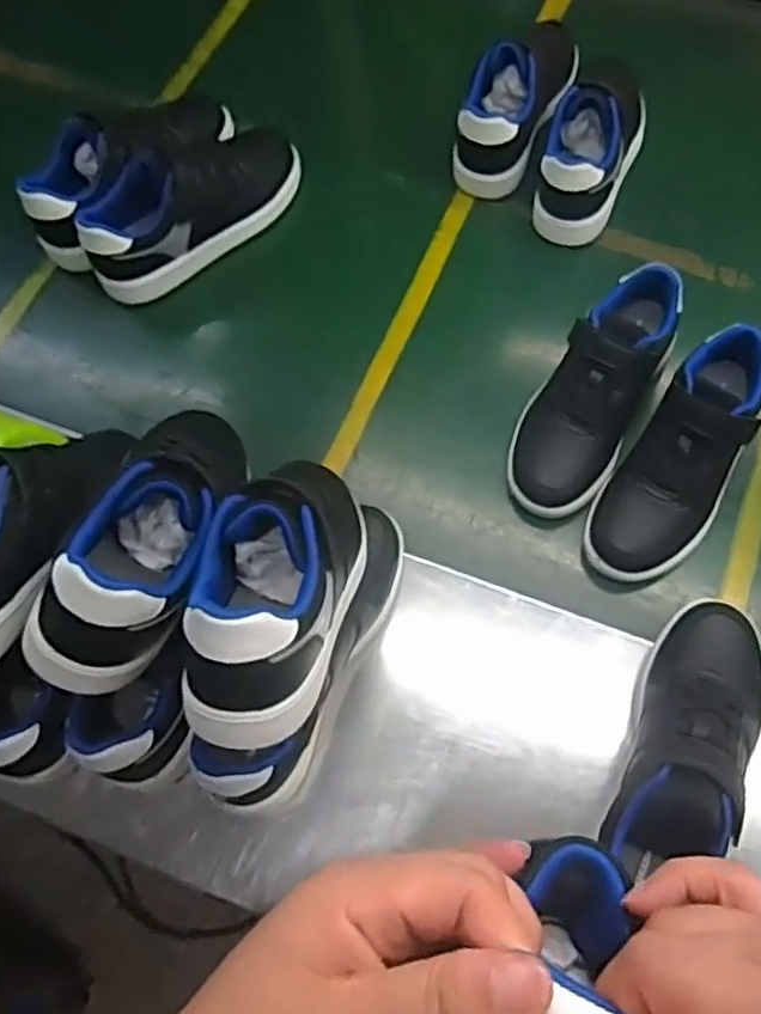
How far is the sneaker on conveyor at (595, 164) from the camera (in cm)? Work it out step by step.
Edge pixels: (625, 65), (546, 241)
Real size ≈ 18.8 cm
Size in pixels = √((625 − 546)² + (241 − 65)²) = 193 px
Focal length ≈ 800 px
Distance = focal length × real size / size in pixels = 800 × 18.8 / 193 = 77.9 cm
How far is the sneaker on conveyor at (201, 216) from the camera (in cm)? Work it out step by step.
Edge pixels: (94, 276), (293, 143)
Real size ≈ 22.1 cm
Size in pixels = √((293 − 94)² + (276 − 143)²) = 239 px
Distance = focal length × real size / size in pixels = 800 × 22.1 / 239 = 74.0 cm
